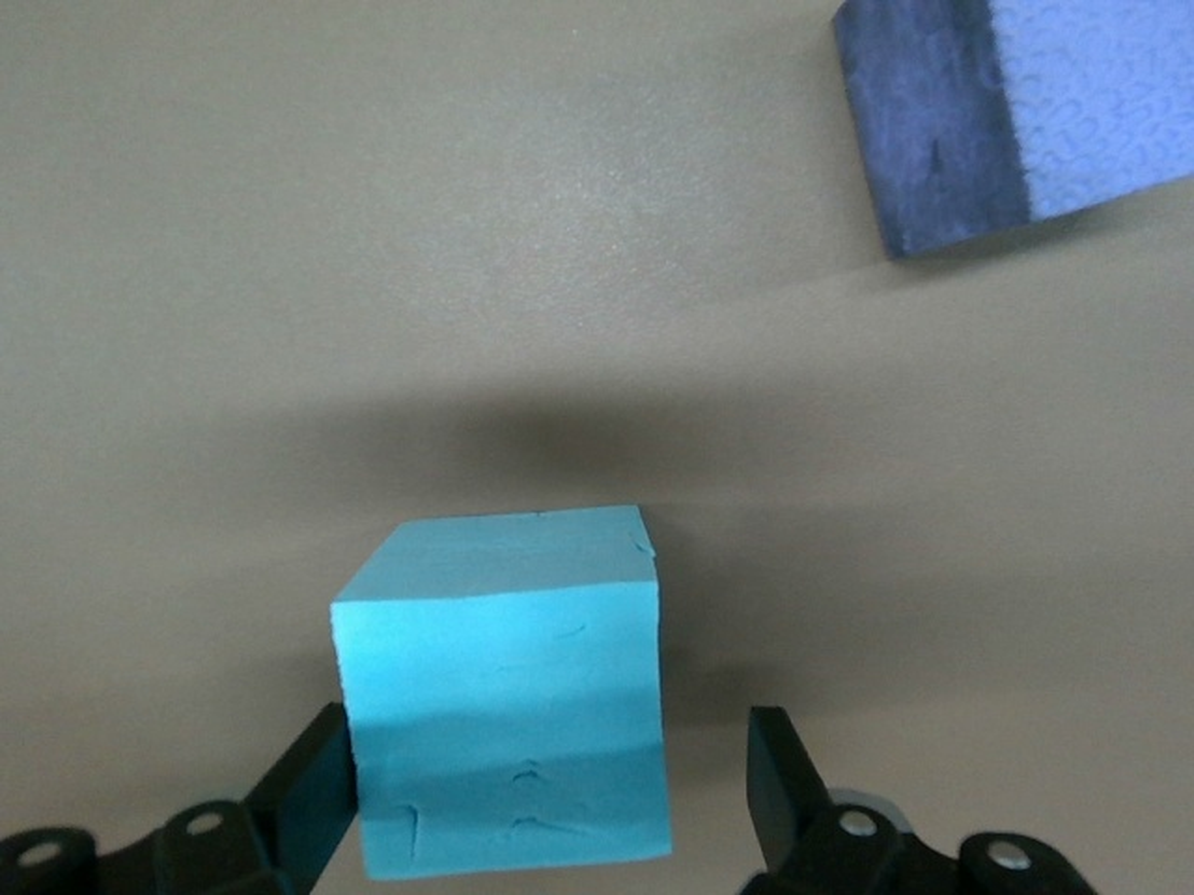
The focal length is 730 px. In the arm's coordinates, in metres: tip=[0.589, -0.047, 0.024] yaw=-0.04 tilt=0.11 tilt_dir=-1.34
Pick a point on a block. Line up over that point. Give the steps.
Block: pixel (495, 638)
Where the gripper would land: (557, 728)
Error right in the picture ≈ -0.009 m
Error up in the picture ≈ 0.034 m
Picture right, in the arm's axes = (cos(yaw), sin(yaw)) = (cos(-0.04), sin(-0.04)) = (0.999, -0.040)
Picture up, in the arm's axes = (-sin(yaw), cos(yaw)) = (0.040, 0.999)
Move = error right × picture right + error up × picture up = -0.009 × (0.999, -0.040) + 0.034 × (0.040, 0.999) = (-0.008, 0.034) m
New position = tip + move = (0.589, -0.047) + (-0.008, 0.034) = (0.581, -0.013) m
Length of the move = √((-0.008)² + 0.034²) = 0.035 m
Lined up before moving (within 0.02 m)? 0.035 ≥ 0.02, so no
